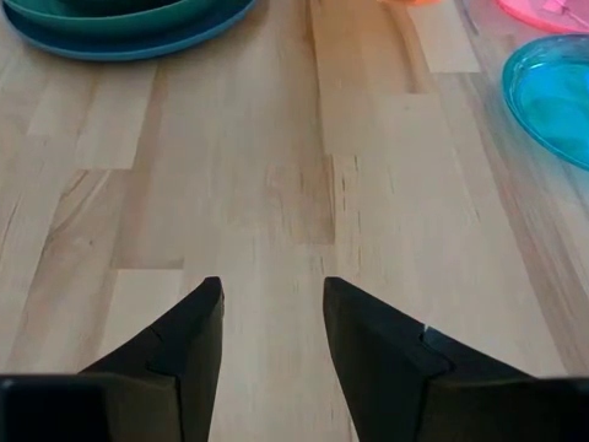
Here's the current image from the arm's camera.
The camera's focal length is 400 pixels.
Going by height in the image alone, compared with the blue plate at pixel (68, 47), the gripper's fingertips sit lower.
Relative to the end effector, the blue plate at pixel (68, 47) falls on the left.
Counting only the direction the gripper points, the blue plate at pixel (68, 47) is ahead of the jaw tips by 0.272 m.
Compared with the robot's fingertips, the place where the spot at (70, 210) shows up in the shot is higher.
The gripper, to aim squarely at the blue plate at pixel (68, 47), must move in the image up.
